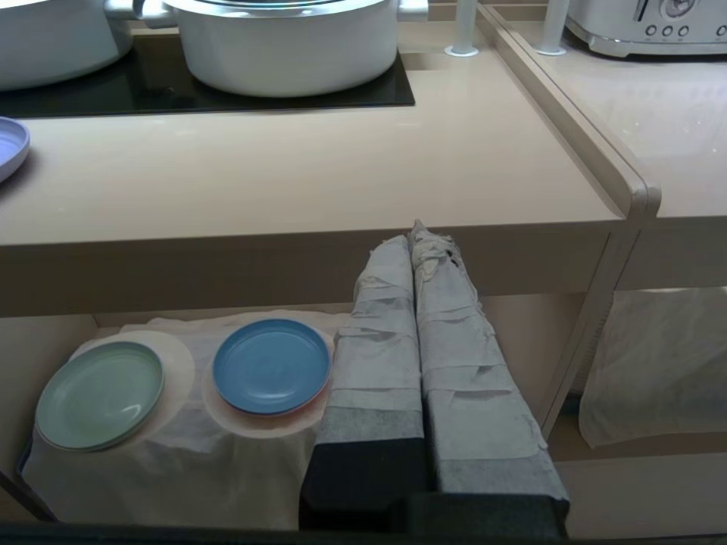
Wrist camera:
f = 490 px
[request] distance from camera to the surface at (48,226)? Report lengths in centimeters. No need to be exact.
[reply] 45 cm.
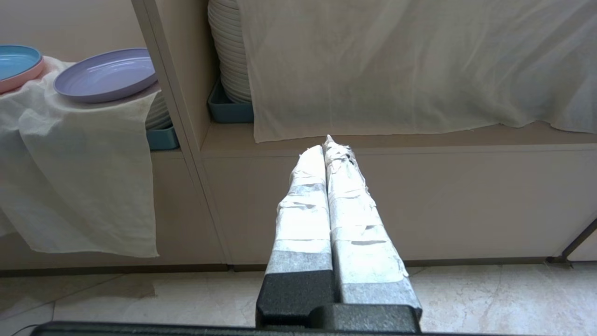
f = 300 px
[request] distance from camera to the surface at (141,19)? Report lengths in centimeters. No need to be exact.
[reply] 38 cm.
